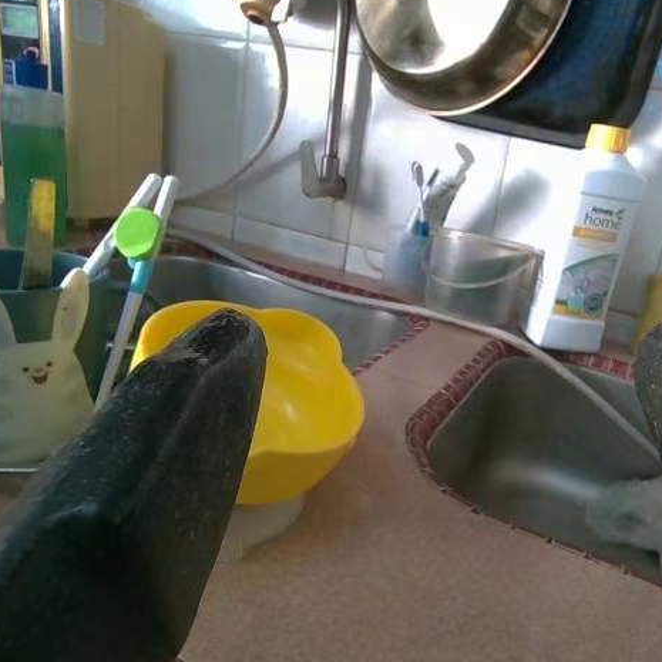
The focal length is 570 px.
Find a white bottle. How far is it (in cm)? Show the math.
Position in the image: (584, 252)
Endpoints: (556, 347), (619, 128)
Apparent span = sqrt((619 - 556)^2 + (347 - 128)^2) = 228 px
Real span ≈ 22.1 cm
Distance from the camera = focal length * real span / apparent span = 570 * 22.1 / 228 = 55.2 cm
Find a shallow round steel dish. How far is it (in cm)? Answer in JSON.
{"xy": [452, 43], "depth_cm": 57.4}
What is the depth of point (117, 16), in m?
0.70
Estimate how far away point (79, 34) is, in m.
0.66
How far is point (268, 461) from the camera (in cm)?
21.7
